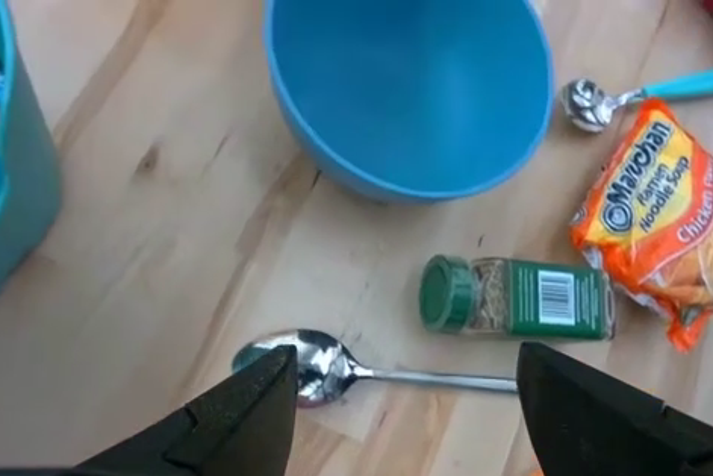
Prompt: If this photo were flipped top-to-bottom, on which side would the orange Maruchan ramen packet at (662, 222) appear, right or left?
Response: Right.

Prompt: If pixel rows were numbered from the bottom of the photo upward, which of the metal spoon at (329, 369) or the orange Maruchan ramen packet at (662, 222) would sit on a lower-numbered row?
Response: The metal spoon.

